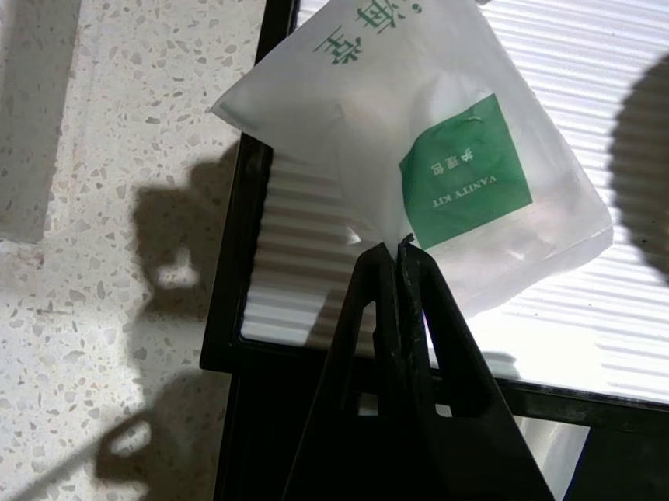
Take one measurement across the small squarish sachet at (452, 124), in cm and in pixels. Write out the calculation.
Physical size ≈ 5.6 cm
Edges: (372, 224), (508, 56)
Apparent size = √((508 − 372)² + (224 − 56)²) = 216 px
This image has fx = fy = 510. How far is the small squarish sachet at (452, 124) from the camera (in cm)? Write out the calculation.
Depth = focal length × physical size / apparent size = 510 × 5.6 / 216 = 13.2 cm
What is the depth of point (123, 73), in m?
0.205
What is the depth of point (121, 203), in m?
0.199
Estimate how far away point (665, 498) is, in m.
0.202
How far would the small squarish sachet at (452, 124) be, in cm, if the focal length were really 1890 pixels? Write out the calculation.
Depth = focal length × physical size / apparent size = 1890 × 5.6 / 216 = 49.0 cm
